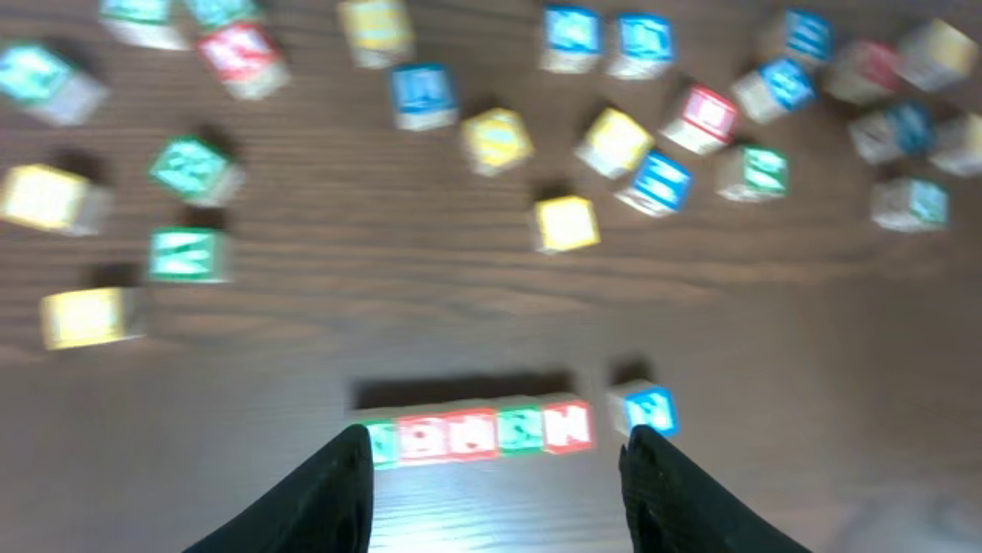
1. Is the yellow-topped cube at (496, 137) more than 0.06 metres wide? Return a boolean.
false
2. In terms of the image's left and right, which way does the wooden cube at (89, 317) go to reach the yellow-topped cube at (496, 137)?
right
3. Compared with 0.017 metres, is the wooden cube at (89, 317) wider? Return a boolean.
true
